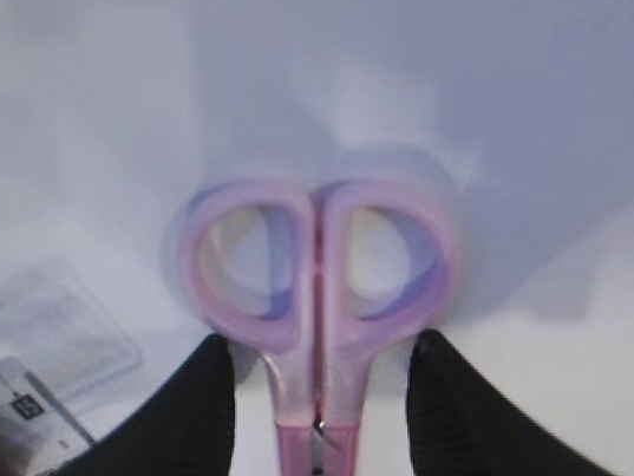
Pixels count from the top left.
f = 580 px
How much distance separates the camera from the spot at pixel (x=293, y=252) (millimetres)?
Around 114 millimetres.

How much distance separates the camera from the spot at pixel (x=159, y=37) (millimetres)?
Around 97 millimetres.

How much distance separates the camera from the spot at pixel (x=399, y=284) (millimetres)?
Around 118 millimetres.

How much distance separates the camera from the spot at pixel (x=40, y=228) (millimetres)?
Around 113 millimetres.

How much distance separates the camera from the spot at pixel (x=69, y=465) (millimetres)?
Around 74 millimetres.

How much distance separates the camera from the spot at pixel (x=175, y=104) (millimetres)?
Around 102 millimetres.

